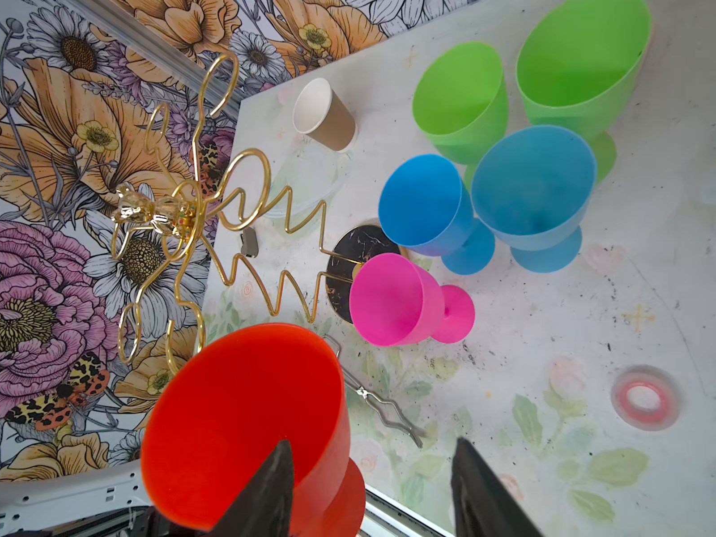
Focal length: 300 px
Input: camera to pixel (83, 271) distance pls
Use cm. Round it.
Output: about 66 centimetres
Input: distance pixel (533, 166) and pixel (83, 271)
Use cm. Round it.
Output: about 84 centimetres
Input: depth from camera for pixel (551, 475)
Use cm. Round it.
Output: about 31 centimetres
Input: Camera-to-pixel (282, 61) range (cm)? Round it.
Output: about 72 centimetres
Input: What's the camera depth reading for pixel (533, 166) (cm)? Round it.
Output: about 26 centimetres
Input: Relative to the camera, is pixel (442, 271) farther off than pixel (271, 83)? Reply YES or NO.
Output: NO
